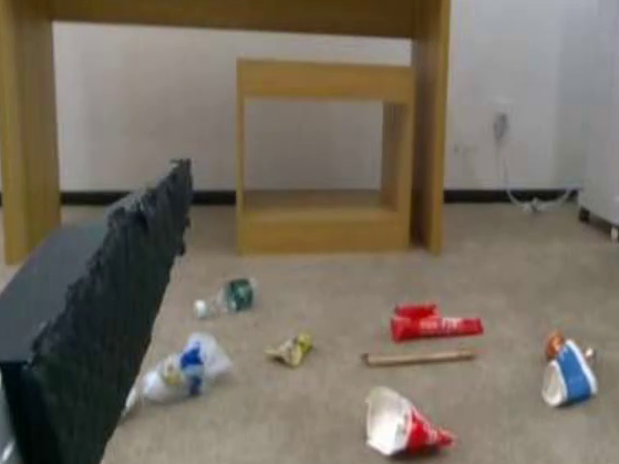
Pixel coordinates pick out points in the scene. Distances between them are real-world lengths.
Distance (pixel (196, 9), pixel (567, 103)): 5.7 feet
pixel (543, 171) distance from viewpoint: 8.1 feet
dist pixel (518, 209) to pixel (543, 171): 0.8 feet
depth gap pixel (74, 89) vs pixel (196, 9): 1.0 feet
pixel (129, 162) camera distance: 7.6 feet
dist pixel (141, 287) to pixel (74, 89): 7.9 feet
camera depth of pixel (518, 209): 7.8 feet
